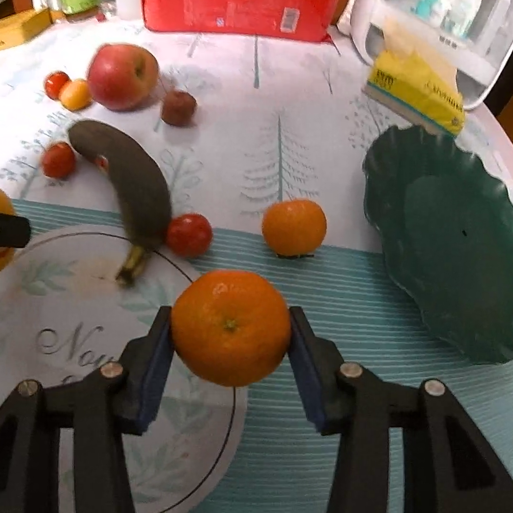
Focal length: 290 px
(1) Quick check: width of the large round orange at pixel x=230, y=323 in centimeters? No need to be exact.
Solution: roughly 4 centimeters
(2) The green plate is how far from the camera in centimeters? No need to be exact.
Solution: roughly 20 centimeters
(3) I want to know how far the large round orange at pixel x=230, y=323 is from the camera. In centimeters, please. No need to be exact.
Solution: roughly 9 centimeters
